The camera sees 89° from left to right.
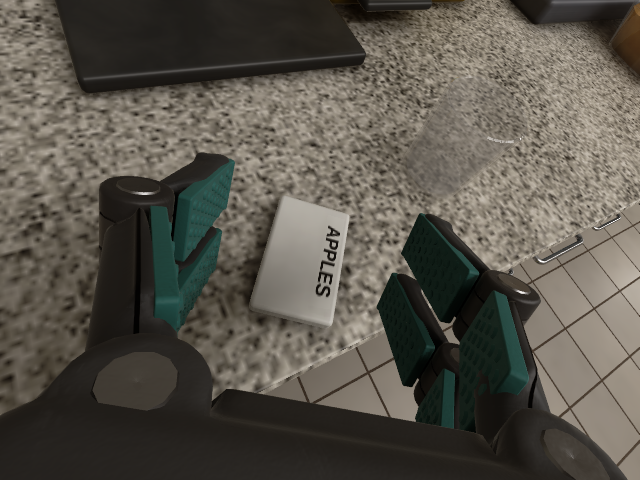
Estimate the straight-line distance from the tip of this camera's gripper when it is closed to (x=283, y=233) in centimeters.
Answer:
8.2

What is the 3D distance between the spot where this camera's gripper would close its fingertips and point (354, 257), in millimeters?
101

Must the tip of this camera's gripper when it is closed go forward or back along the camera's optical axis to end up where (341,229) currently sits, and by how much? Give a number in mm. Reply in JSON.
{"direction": "forward", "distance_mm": 90}

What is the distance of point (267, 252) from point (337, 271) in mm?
45

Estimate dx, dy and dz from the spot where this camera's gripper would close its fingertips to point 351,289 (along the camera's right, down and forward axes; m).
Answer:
(0.023, 0.026, 0.087)

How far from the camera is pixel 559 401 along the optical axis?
3.609 feet

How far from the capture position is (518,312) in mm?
80

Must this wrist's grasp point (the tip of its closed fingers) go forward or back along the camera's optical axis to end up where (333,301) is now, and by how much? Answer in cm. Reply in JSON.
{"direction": "forward", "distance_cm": 6.7}

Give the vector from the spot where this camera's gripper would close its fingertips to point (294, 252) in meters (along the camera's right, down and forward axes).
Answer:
(-0.013, 0.002, 0.075)

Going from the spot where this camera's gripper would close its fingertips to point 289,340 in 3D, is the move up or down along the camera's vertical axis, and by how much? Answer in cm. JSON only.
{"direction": "down", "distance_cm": 5.3}

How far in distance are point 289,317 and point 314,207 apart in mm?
76

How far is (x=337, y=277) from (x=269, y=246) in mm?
46

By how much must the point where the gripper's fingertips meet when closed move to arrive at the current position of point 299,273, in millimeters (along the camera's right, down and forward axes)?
(-10, 14, 70)

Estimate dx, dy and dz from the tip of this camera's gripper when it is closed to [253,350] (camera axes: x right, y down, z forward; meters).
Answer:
(-0.035, 0.056, 0.056)

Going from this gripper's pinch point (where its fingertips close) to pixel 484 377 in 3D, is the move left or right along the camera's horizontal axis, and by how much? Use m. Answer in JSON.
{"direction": "right", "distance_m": 0.036}

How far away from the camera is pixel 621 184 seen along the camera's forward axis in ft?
1.126

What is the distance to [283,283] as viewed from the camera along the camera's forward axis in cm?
19.3

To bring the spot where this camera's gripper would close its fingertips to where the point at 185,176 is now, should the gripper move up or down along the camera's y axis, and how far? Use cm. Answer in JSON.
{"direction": "up", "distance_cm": 2.4}

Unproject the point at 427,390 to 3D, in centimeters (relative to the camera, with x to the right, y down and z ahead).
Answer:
(3.5, 4.9, 10.7)

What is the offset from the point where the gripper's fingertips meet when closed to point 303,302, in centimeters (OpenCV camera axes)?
(-0.7, 3.0, 6.2)
